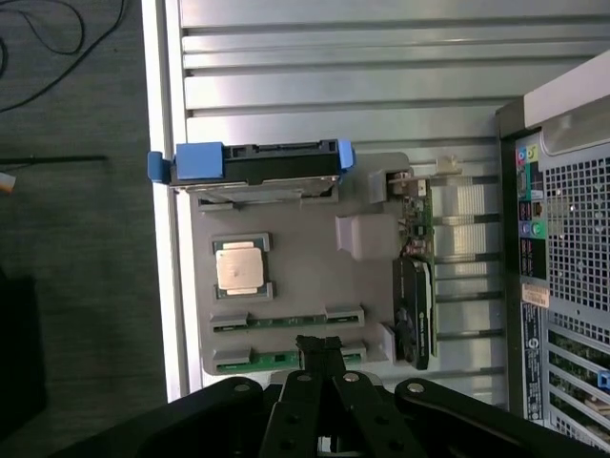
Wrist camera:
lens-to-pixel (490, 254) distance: 383 millimeters.
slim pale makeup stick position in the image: No slim pale makeup stick in view.
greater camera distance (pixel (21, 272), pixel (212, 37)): Pixel (21, 272).
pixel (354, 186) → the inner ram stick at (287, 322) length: 147 millimeters.
